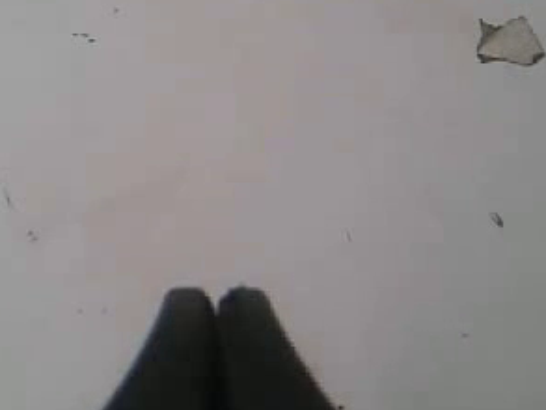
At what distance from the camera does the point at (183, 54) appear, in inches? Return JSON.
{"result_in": 11.7}
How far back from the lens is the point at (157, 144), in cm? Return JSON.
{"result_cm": 27.6}
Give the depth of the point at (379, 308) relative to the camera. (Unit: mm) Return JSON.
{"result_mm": 244}
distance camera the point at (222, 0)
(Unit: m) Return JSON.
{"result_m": 0.313}
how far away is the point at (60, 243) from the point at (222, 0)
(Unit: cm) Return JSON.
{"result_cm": 10.8}
